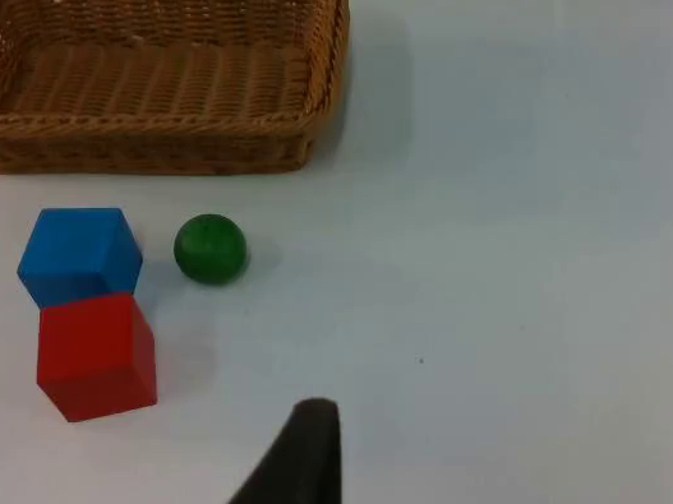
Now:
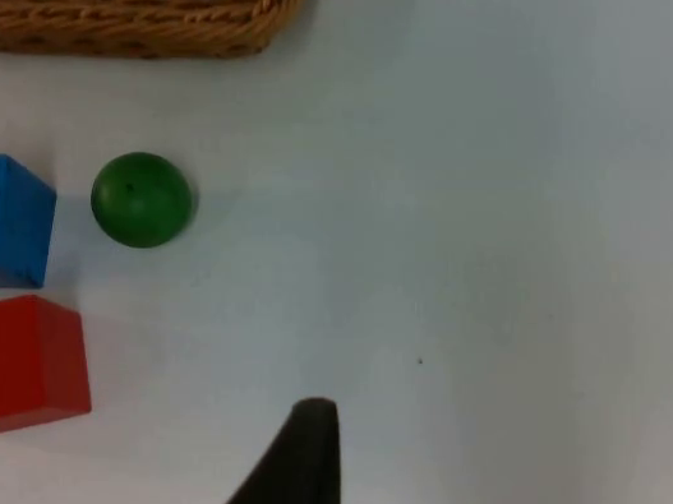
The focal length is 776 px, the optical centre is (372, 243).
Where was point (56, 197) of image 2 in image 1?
[143, 260]
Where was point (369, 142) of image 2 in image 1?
[381, 219]
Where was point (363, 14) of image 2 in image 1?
[375, 144]
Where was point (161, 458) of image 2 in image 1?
[212, 437]
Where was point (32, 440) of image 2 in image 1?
[107, 427]
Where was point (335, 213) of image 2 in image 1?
[355, 265]
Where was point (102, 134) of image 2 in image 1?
[181, 220]
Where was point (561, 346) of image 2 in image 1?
[535, 348]
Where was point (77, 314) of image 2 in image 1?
[152, 333]
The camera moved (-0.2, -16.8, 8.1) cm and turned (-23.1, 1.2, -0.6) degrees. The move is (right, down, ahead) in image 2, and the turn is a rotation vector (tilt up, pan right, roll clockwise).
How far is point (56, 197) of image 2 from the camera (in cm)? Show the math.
In image 1: (143, 260)
Lens distortion: small
Corrected for the turn = (143, 260) rotated by (23.1, -1.2, 0.6) degrees = (108, -72)
Disparity in y = -72 - 197 = -269 px
Pixels from centre = -72 - 243 = -315 px
Depth = (focal length * move down - pixels from centre * move ahead) / disparity = (776 * (-16.8) - (-315) * 8.1) / (-269) = (-13036.8 - (-2551.5)) / (-269) = -10485.3 / (-269) = 39.0 cm
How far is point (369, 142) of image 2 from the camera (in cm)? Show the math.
In image 1: (381, 219)
Lens distortion: small
Corrected for the turn = (381, 219) rotated by (23.1, -1.2, 0.6) degrees = (367, -117)
Disparity in y = -117 - 142 = -259 px
Pixels from centre = -117 - 243 = -360 px
Depth = (focal length * move down - pixels from centre * move ahead) / disparity = (776 * (-16.8) - (-360) * 8.1) / (-259) = (-13036.8 - (-2916)) / (-259) = -10120.8 / (-259) = 39.1 cm
